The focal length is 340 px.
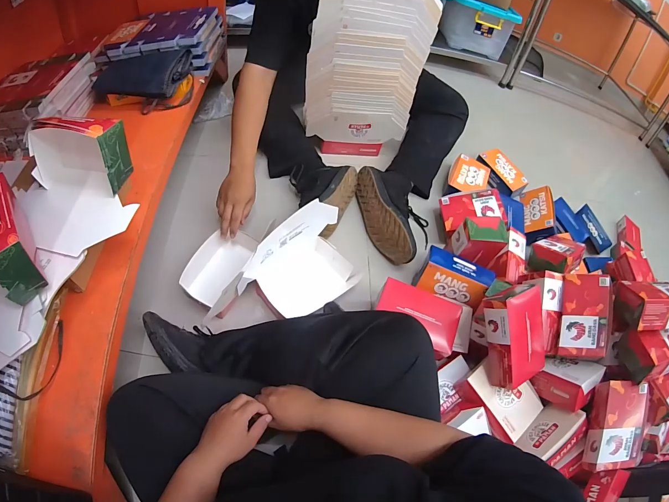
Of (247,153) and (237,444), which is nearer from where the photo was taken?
(237,444)

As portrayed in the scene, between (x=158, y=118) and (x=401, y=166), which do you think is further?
(x=401, y=166)

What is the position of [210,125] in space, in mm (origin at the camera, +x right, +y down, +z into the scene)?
(-395, -404, 1001)

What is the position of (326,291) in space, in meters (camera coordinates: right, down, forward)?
(-0.017, 0.087, 0.742)

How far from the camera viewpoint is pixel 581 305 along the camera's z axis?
1.838 ft

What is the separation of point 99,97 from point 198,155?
36.5 centimetres

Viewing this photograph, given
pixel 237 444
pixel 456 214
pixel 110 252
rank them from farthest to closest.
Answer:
pixel 456 214, pixel 110 252, pixel 237 444

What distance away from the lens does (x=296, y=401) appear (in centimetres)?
46.0

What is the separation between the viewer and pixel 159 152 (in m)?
0.669

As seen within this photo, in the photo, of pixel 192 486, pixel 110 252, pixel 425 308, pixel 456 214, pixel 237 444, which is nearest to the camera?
pixel 192 486

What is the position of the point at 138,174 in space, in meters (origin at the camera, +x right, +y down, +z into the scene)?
(-0.422, -0.165, 0.640)

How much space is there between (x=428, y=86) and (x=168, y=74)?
76.6 cm

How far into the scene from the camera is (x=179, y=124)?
0.724 metres

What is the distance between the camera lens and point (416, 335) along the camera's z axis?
19.56 inches

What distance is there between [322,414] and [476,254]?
1.694 ft

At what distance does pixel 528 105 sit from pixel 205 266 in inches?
74.01

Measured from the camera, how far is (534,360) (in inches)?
21.31

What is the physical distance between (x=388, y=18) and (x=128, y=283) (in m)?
0.772

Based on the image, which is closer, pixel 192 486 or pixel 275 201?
pixel 192 486

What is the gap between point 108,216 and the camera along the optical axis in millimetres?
449

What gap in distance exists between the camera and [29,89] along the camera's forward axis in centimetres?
53.8

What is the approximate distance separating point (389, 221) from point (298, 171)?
0.270 metres

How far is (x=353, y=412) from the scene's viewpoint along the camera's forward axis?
438 millimetres
